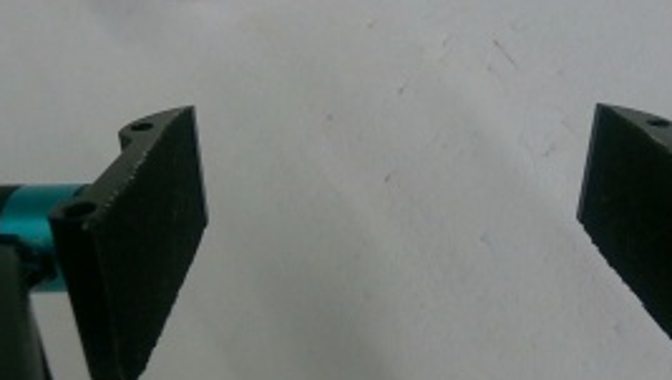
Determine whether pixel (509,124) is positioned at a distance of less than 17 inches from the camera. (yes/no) yes
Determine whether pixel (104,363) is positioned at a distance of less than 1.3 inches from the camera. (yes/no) no
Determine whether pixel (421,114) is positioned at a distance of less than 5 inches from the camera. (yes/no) no
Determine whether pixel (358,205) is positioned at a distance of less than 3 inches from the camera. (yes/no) no
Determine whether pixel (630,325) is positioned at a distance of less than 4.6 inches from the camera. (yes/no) no
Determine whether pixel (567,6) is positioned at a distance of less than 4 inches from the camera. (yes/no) no
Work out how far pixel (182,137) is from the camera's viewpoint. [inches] It's about 4.2 inches away.
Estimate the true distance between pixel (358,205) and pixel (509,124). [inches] Looks like 2.5 inches.
